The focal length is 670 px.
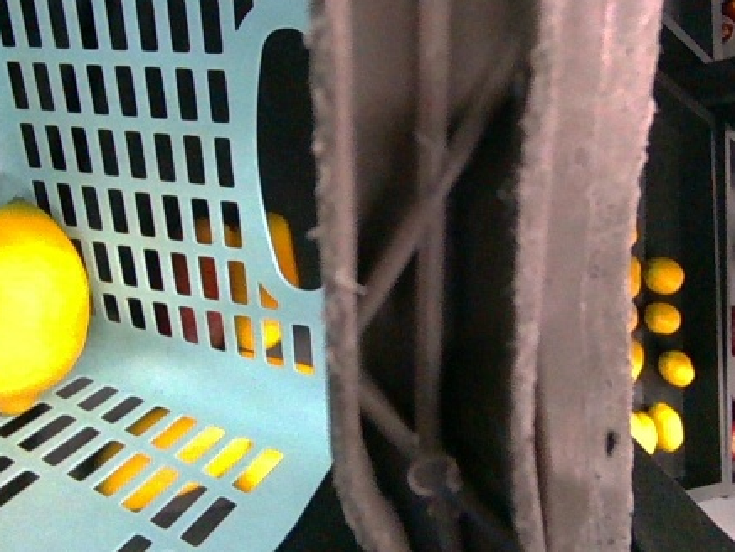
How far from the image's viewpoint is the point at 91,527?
0.259 metres

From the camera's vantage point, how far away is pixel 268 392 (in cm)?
30.6

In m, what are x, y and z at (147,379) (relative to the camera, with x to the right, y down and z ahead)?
(-0.102, 0.048, 0.321)

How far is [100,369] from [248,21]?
0.179 metres

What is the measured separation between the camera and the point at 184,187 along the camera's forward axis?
28.5 cm

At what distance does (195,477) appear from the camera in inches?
11.20

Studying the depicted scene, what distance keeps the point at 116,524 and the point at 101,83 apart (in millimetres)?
177

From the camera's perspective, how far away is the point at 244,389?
0.311 m

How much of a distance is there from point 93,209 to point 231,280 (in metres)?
0.071

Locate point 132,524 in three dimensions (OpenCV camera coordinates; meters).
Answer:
(-0.088, 0.093, 0.263)

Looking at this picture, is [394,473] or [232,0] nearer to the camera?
[394,473]

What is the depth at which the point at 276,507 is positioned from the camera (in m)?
0.075

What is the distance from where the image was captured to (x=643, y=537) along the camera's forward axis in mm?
76

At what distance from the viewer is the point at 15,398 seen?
0.292 metres

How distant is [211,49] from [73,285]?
12.1 cm

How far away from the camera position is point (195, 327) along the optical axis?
0.312 metres

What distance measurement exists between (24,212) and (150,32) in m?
0.102

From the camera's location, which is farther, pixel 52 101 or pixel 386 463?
pixel 52 101

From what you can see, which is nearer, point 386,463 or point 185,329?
point 386,463

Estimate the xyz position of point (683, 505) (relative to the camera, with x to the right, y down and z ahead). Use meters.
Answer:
(0.037, 0.027, 0.078)
